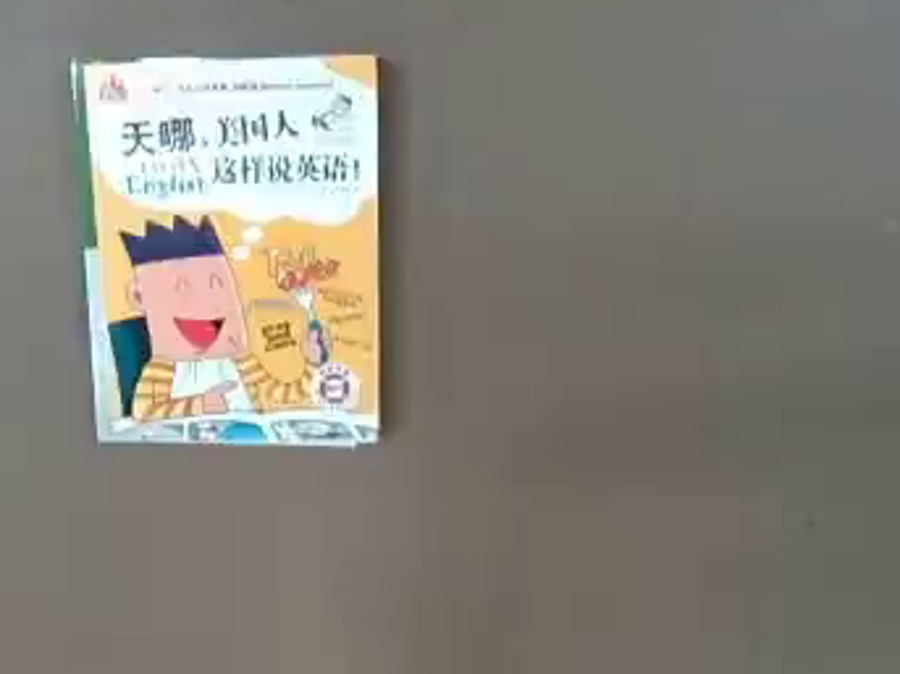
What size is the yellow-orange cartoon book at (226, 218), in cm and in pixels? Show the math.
Physical size ≈ 23.4 cm
Endpoints: (225, 62), (229, 443)
Size in the image = sqrt((229 - 225)^2 + (443 - 62)^2) = 381 px
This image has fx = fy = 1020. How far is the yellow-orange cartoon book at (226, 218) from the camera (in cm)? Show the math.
Depth = focal length * physical size / size in the image = 1020 * 23.4 / 381 = 62.6 cm
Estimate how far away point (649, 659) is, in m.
0.715
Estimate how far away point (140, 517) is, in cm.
71.3
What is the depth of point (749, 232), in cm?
62.6
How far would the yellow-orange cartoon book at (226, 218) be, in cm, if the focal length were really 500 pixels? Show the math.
Depth = focal length * physical size / size in the image = 500 * 23.4 / 381 = 30.7 cm
